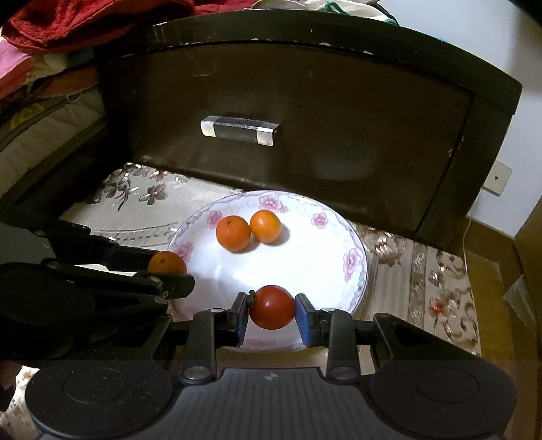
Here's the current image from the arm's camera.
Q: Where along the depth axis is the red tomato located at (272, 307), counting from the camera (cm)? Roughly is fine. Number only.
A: 13
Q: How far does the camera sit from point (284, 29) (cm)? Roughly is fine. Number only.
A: 17
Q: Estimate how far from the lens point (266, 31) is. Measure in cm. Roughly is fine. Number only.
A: 17
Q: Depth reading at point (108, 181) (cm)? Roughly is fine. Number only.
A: 34
